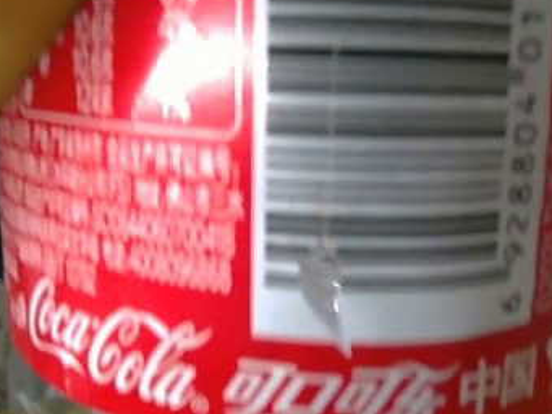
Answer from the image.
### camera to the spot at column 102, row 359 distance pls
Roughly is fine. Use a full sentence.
The spot at column 102, row 359 sits 0.06 meters from the camera.

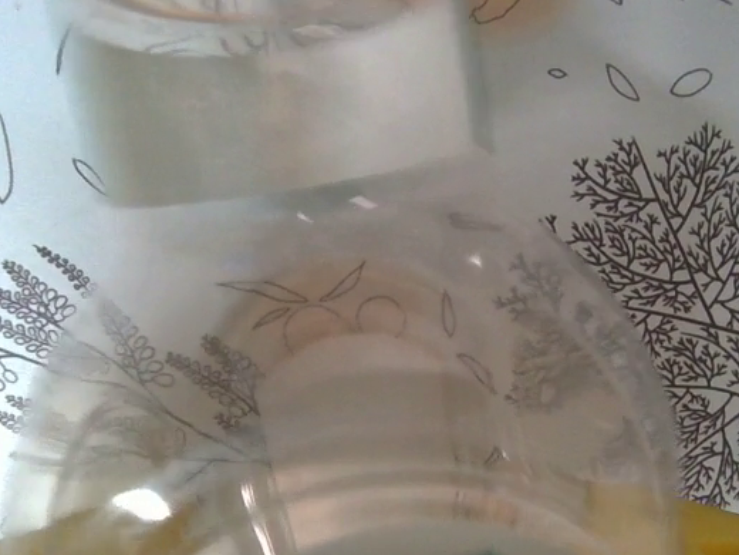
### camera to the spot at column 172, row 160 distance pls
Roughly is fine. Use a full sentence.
The spot at column 172, row 160 sits 0.09 meters from the camera.

